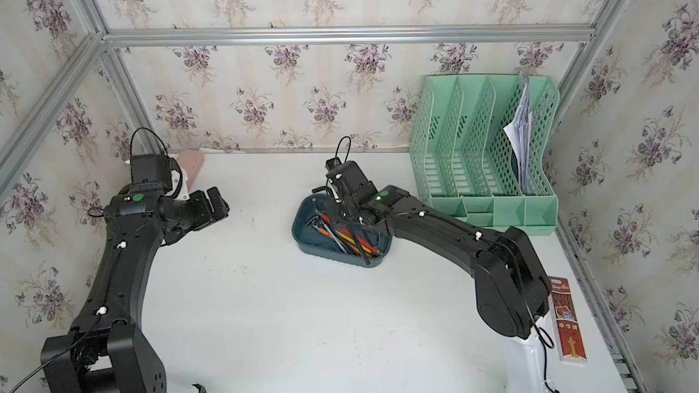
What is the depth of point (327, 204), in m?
0.845
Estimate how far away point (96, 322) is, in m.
0.427
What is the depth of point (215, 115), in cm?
117.8
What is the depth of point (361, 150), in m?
1.269
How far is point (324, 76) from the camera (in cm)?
109.4
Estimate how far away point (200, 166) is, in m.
1.187
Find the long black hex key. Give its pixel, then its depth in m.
(332, 233), 1.016 m
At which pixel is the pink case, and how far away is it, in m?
(190, 159), 1.177 m
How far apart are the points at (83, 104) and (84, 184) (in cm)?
18.8
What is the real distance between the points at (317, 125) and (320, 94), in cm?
11.2
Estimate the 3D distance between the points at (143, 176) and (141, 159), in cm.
2.7
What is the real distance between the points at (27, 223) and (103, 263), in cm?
39.6
